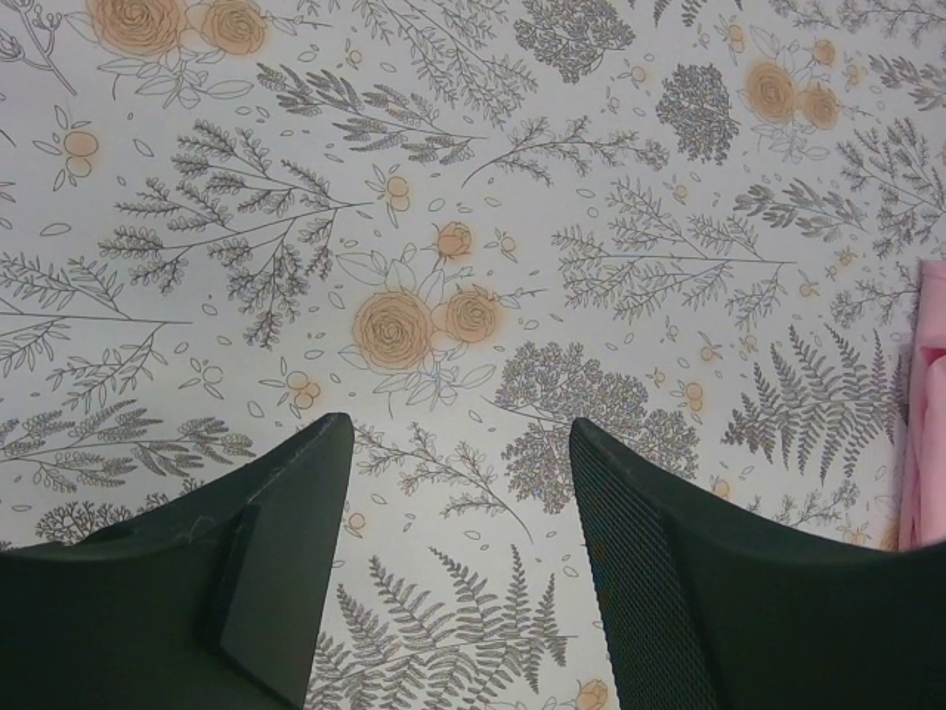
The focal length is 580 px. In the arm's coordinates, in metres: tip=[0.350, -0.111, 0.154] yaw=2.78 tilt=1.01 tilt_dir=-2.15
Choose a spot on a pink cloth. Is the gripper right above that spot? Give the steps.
Pink cloth: at (924, 472)
Where the gripper would land: (366, 423)
Error right in the picture: about 0.376 m
Error up in the picture: about -0.032 m
Picture right, in the arm's axes = (cos(yaw), sin(yaw)) = (cos(2.78), sin(2.78)) = (-0.935, 0.354)
Picture up, in the arm's axes = (-sin(yaw), cos(yaw)) = (-0.354, -0.935)
Move = error right * picture right + error up * picture up = 0.376 * (-0.935, 0.354) + (-0.032) * (-0.354, -0.935) = (-0.340, 0.163) m
Target = tip + move = (0.350, -0.111) + (-0.340, 0.163) = (0.010, 0.052) m
Length of the move = sqrt((-0.340)^2 + 0.163^2) = 0.377 m
Lined up (within 0.02 m)? 0.377 >= 0.02, so no
